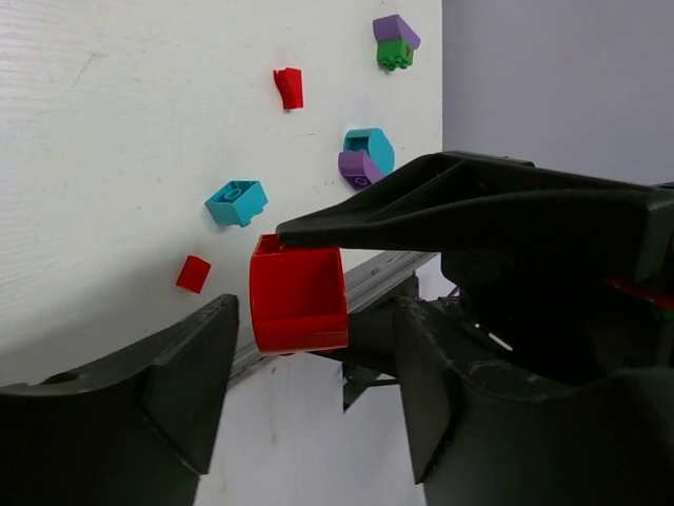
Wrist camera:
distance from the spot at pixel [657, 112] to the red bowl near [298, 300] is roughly 65.5 centimetres
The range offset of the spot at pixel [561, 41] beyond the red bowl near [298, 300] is 45.0 centimetres.
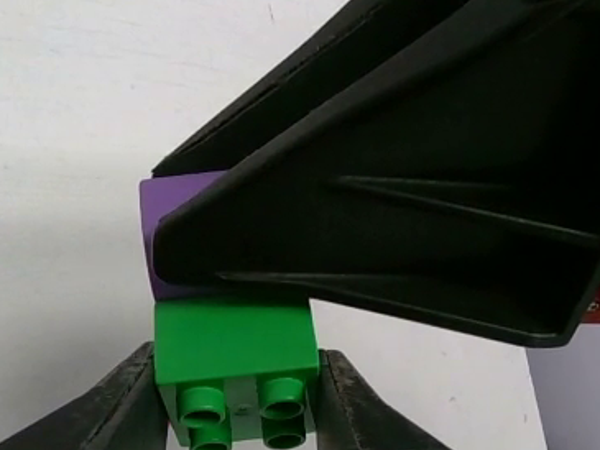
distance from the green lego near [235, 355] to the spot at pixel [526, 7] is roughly 7.9 centimetres
